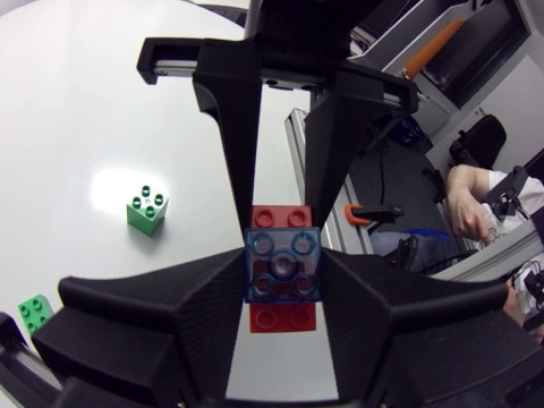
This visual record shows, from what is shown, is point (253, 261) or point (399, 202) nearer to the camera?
point (253, 261)

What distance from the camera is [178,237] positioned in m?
0.263

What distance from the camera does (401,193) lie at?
1.922 metres

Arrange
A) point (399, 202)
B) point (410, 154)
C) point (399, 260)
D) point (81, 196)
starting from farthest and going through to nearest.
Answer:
point (410, 154)
point (399, 202)
point (399, 260)
point (81, 196)

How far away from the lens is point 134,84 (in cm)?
33.9

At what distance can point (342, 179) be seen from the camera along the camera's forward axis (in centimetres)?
12.0

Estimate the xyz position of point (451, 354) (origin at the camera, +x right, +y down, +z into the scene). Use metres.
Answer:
(0.029, 0.026, 0.030)

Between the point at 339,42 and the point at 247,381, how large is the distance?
0.932ft

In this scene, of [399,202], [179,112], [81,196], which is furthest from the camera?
[399,202]

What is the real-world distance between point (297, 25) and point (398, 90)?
0.076 meters

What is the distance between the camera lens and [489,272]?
0.147 m

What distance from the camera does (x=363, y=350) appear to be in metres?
0.048

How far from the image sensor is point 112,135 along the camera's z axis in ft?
0.920

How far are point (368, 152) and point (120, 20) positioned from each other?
197.5cm

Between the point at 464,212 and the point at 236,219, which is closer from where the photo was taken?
the point at 236,219

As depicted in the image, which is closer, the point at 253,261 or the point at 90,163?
the point at 253,261

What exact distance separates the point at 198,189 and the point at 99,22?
1.650 feet

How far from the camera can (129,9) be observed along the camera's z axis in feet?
1.485

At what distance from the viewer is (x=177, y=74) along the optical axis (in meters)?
0.118

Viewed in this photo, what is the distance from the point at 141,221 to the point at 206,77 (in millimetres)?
180

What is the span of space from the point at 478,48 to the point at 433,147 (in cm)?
146.4

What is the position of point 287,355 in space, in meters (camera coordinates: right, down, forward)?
(0.015, 0.165, 0.246)

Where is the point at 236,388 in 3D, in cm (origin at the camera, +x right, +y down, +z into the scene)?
(-3.6, 18.2, 20.5)
